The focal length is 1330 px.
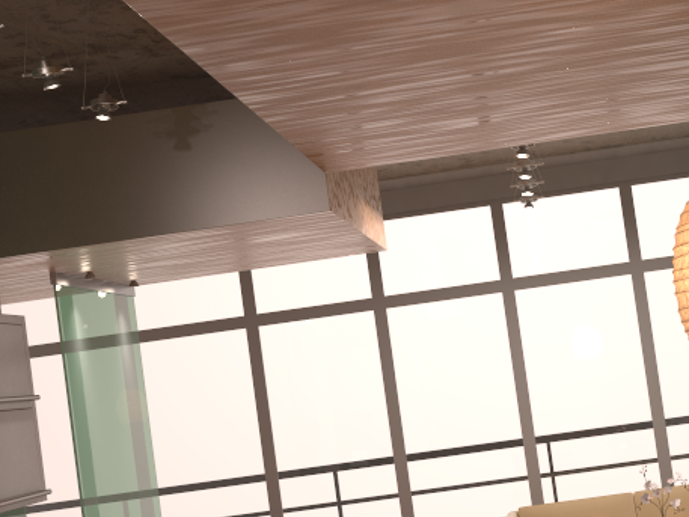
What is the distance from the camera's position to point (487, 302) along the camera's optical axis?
10372 mm

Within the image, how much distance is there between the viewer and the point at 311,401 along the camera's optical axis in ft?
34.5

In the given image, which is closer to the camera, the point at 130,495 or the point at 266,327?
the point at 130,495

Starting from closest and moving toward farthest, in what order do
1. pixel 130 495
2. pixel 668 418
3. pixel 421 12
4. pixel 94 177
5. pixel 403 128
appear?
1. pixel 421 12
2. pixel 403 128
3. pixel 94 177
4. pixel 130 495
5. pixel 668 418

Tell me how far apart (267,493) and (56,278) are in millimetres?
3885

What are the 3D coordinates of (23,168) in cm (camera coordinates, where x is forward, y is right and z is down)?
(635, -146, -41)

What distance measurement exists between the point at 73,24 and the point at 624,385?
598cm

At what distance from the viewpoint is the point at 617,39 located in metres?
4.22

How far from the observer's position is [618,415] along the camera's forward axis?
10.1m

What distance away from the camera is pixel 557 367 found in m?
10.2

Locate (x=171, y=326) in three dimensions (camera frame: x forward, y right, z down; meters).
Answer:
(10.73, -1.36, 0.54)

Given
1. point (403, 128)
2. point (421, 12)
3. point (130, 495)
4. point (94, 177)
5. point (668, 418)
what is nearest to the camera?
point (421, 12)

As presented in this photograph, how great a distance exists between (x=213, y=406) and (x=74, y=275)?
3.42m

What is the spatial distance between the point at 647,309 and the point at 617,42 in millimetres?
6190

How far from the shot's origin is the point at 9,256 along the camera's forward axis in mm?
6336

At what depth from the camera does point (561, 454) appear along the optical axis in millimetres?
10188

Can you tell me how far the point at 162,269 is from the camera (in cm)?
767

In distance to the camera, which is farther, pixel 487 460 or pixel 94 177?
pixel 487 460

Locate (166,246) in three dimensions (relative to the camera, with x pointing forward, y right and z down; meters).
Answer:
(6.67, -0.86, -0.06)

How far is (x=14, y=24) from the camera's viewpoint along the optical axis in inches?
214

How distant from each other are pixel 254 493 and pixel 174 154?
488cm

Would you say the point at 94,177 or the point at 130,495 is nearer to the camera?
the point at 94,177

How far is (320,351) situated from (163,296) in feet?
4.35
